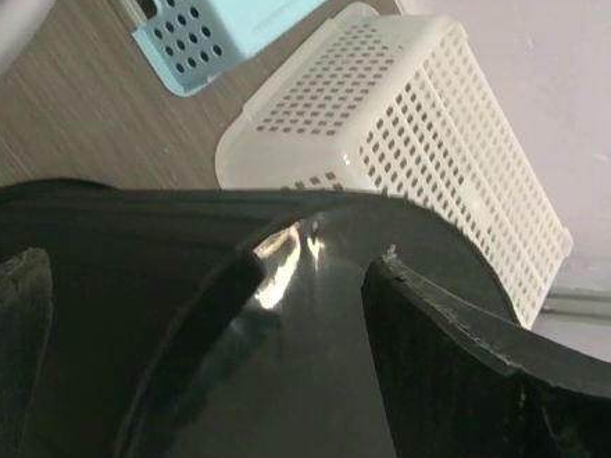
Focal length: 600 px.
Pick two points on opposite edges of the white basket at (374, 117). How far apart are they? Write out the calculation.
Real span ~ 28.5 cm
Edge pixels: (273, 73), (548, 200)
Span in pixels = sqrt((548 - 273)**2 + (200 - 73)**2) = 303 px
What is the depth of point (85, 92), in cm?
42.2
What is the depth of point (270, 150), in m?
0.46
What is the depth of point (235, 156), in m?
0.48
